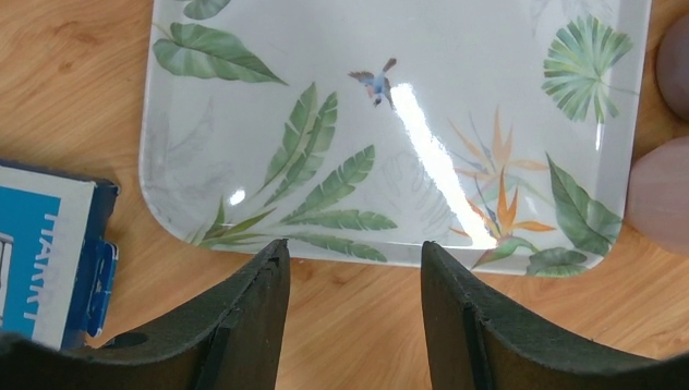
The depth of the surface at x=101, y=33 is 0.273 metres.
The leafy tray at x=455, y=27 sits 0.299 metres from the camera.
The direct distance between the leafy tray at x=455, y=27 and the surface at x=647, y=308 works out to 0.247 metres.
